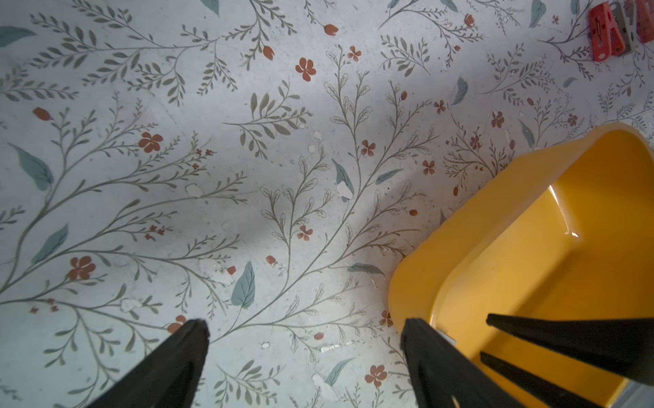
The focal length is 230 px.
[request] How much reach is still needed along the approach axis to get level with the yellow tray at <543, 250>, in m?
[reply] ~0.131 meters
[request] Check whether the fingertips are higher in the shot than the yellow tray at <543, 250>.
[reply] no
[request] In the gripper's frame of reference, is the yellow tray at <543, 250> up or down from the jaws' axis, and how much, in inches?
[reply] 2.5 inches down
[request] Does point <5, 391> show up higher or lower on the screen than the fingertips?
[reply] lower
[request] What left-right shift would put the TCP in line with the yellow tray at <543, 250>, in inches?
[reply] 9.5 inches to the right
